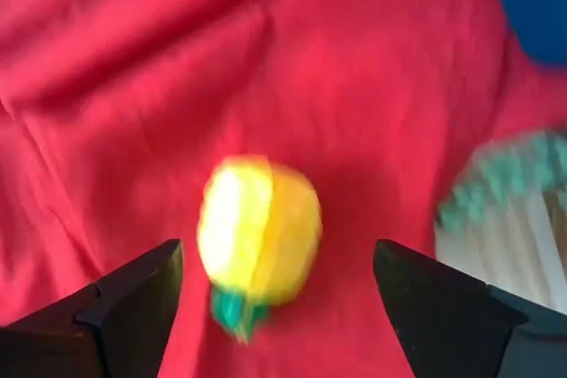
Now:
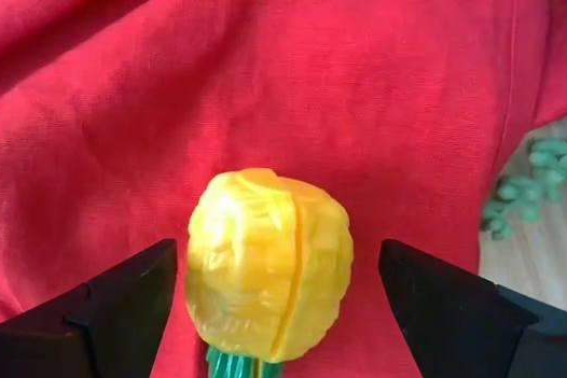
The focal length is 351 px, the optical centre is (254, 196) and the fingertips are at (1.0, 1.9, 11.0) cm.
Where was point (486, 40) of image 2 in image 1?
[444, 80]
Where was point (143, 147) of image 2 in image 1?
[182, 139]
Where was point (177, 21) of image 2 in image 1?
[211, 57]
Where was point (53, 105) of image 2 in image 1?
[124, 111]
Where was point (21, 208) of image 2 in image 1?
[97, 180]
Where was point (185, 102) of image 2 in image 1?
[214, 111]
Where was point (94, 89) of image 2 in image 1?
[152, 102]
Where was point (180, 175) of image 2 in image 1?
[206, 159]
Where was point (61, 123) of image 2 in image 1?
[129, 123]
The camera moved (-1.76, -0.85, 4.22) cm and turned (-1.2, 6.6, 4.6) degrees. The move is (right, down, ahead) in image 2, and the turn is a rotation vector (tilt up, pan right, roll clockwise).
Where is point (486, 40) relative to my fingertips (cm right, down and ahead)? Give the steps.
Match in image 1: (444, 80)
Lens distortion: small
With the camera's turn undone = (444, 80) rotated by (1.2, -6.6, -4.6) degrees = (386, 65)
Disparity in x = 386 - 486 = -100 px
Pixels from centre = 386 - 254 = 132 px
Depth = (focal length × move right - pixels from centre × move ahead) / disparity = (351 × (-1.76) - 132 × 4.22) / (-100) = (-617.76 - 557.04) / (-100) = -1174.8 / (-100) = 11.7 cm
Right of the camera = (x - centre x) × depth / focal length = (486 - 254) × 11.7 / 351 = 7.7 cm
Down from the camera = (y - centre y) × depth / focal length = (40 - 196) × 11.7 / 351 = -5.2 cm
Offset = (right, down, depth) - fingertips = (7.7, -5.2, 11.7) - (1.0, 1.9, 11.0) = (6.7, -7.1, 0.7) cm
Would closing now pinch that exact spot? no
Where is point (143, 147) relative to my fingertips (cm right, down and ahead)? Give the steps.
Match in image 1: (182, 139)
Lens distortion: small
With the camera's turn undone = (182, 139) rotated by (1.2, -6.6, -4.6) degrees = (133, 137)
Disparity in x = 133 - 143 = -10 px
Pixels from centre = 133 - 254 = -121 px
Depth = (focal length × move right - pixels from centre × move ahead) / disparity = (351 × (-1.76) - (-121) × 4.22) / (-10) = (-617.76 - (-510.62)) / (-10) = -107.14 / (-10) = 10.7 cm
Right of the camera = (x - centre x) × depth / focal length = (143 - 254) × 10.7 / 351 = -3.4 cm
Down from the camera = (y - centre y) × depth / focal length = (147 - 196) × 10.7 / 351 = -1.5 cm
Offset = (right, down, depth) - fingertips = (-3.4, -1.5, 10.7) - (1.0, 1.9, 11.0) = (-4.4, -3.4, -0.3) cm
Would closing now pinch that exact spot? no
